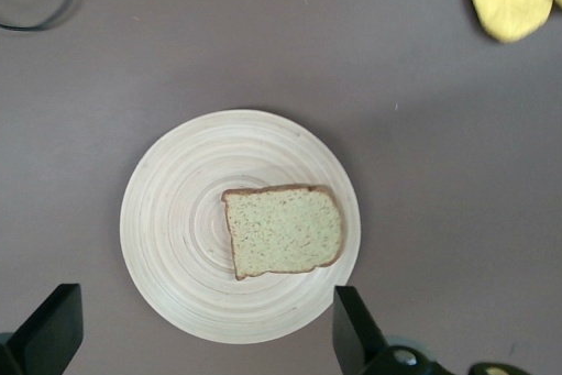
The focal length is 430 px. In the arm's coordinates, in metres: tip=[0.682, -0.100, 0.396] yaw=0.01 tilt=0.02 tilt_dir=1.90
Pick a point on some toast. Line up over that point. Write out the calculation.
Toast: at (284, 232)
Spot straight below the gripper: (229, 177)
Error right in the picture ≈ 0.069 m
Error up in the picture ≈ -0.068 m
Picture right, in the arm's axes = (cos(yaw), sin(yaw)) = (cos(0.01), sin(0.01)) = (1.000, 0.010)
Picture up, in the arm's axes = (-sin(yaw), cos(yaw)) = (-0.010, 1.000)
Move = error right × picture right + error up × picture up = 0.069 × (1.000, 0.010) + (-0.068) × (-0.010, 1.000) = (0.070, -0.067) m
Goal = tip + move = (0.682, -0.100) + (0.070, -0.067) = (0.752, -0.167) m
Distance to move = √(0.070² + (-0.067)²) = 0.097 m
Lined up before the move (within 0.02 m)? 0.097 ≥ 0.02, so no
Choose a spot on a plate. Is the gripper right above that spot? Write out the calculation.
Plate: at (187, 233)
Spot straight below the gripper: (229, 177)
Error right in the picture ≈ -0.056 m
Error up in the picture ≈ -0.073 m
Picture right, in the arm's axes = (cos(yaw), sin(yaw)) = (cos(0.01), sin(0.01)) = (1.000, 0.010)
Picture up, in the arm's axes = (-sin(yaw), cos(yaw)) = (-0.010, 1.000)
Move = error right × picture right + error up × picture up = -0.056 × (1.000, 0.010) + (-0.073) × (-0.010, 1.000) = (-0.055, -0.074) m
Goal = tip + move = (0.682, -0.100) + (-0.055, -0.074) = (0.627, -0.174) m
Distance to move = √((-0.055)² + (-0.074)²) = 0.092 m
Lined up (within 0.02 m)? 0.092 ≥ 0.02, so no
